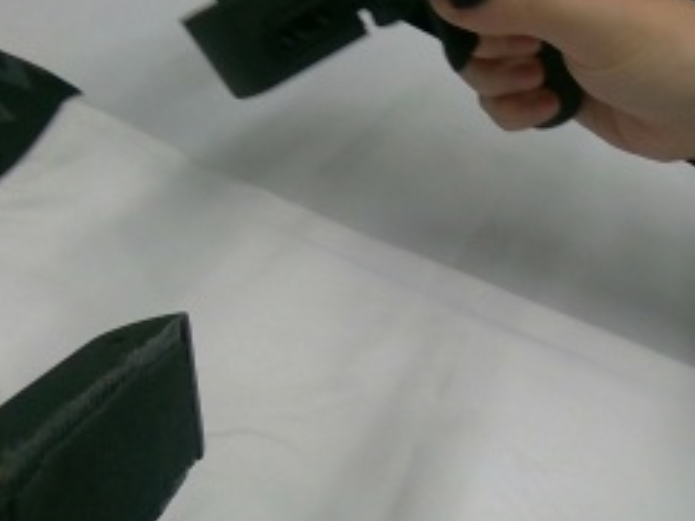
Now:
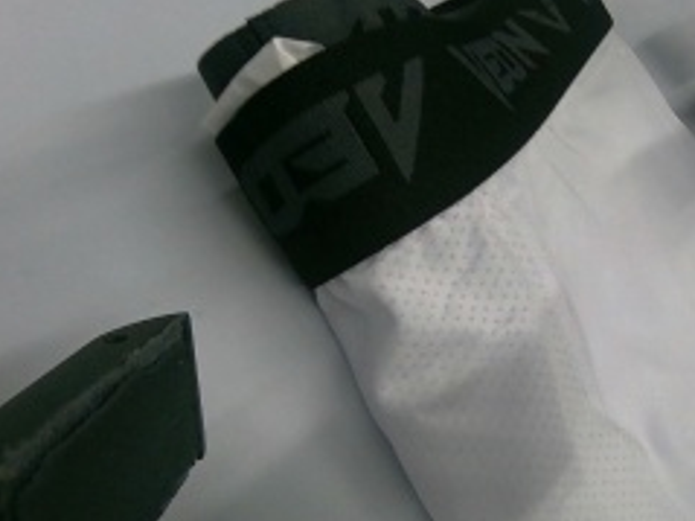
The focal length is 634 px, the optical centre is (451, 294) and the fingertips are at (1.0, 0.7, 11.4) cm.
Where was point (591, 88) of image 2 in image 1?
[54, 159]
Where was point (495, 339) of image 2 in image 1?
out of view
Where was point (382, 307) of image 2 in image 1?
out of view
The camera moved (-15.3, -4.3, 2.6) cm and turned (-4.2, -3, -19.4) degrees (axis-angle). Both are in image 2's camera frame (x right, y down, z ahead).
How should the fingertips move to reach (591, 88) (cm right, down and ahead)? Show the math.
Match in image 1: (54, 159)
Lens distortion: small
With the camera's turn undone = (54, 159) rotated by (4.2, 3, 19.4) degrees = (163, -4)
Disparity in x = 163 − 591 = -428 px
Pixels from centre = 163 − 451 = -288 px
Depth = (focal length × move right − pixels from centre × move ahead) ÷ disparity = (634 × (-15.3) − (-288) × 2.6) ÷ (-428) = (-9700.2 − (-748.8)) ÷ (-428) = -8951.4 ÷ (-428) = 20.9 cm
Right of the camera = (x − centre x) × depth ÷ focal length = (591 − 451) × 20.9 ÷ 634 = 4.6 cm
Down from the camera = (y − centre y) × depth ÷ focal length = (88 − 294) × 20.9 ÷ 634 = -6.8 cm
Offset = (right, down, depth) − fingertips = (4.6, -6.8, 20.9) − (1.0, 0.7, 11.4) = (3.6, -7.5, 9.5) cm
Between the fingers? no
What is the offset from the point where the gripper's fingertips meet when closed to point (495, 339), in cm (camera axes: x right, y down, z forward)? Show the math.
Match in image 1: out of view, so can't triangulate
Estimated depth ≈ 12.7 cm
Right of the camera = (x − centre x) × depth ÷ focal length = (495 − 451) × 12.7 ÷ 634 = 0.9 cm
Down from the camera = (y − centre y) × depth ÷ focal length = (339 − 294) × 12.7 ÷ 634 = 0.9 cm
Offset = (right, down, depth) − fingertips = (0.9, 0.9, 12.7) − (1.0, 0.7, 11.4) = (-0.1, 0.2, 1.3) cm
Between the fingers? maybe
